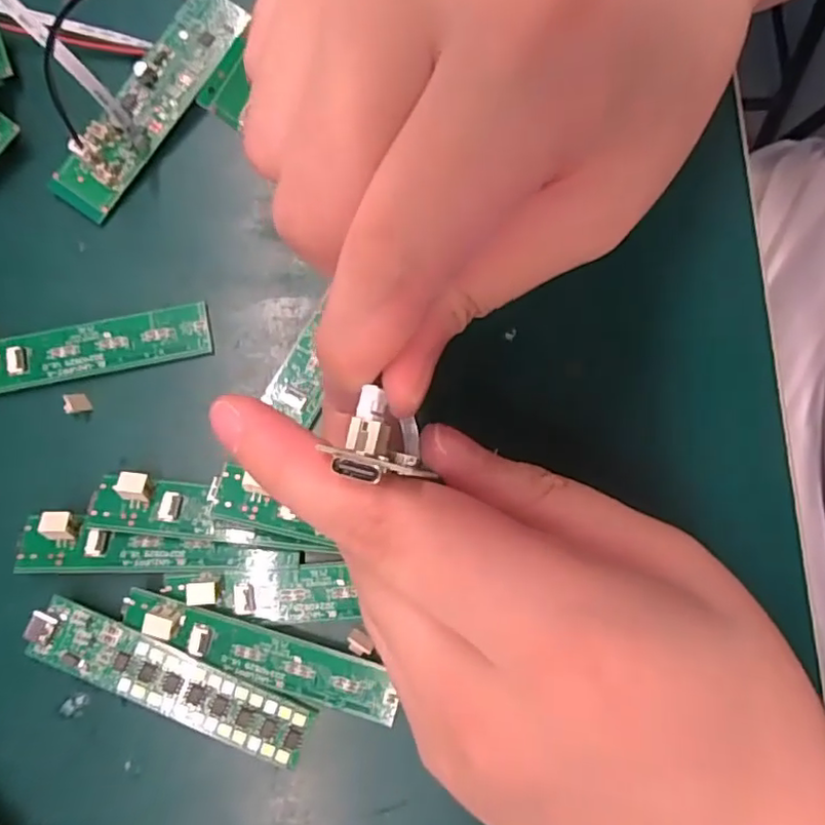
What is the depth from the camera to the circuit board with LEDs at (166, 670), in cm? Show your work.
Edges: (29, 618), (302, 743)
Actual span across the view ≈ 8.6 cm
Span in pixels = sqrt((302 - 29)^2 + (743 - 618)^2) = 300 px
Focal length ≈ 630 px
Distance = focal length * actual span / span in pixels = 630 * 8.6 / 300 = 18.1 cm
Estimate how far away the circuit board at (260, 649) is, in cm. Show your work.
Edges: (121, 611), (399, 703)
Actual span across the view ≈ 8.5 cm
Span in pixels = sqrt((399 - 121)^2 + (703 - 611)^2) = 293 px
Distance = focal length * actual span / span in pixels = 630 * 8.5 / 293 = 18.3 cm
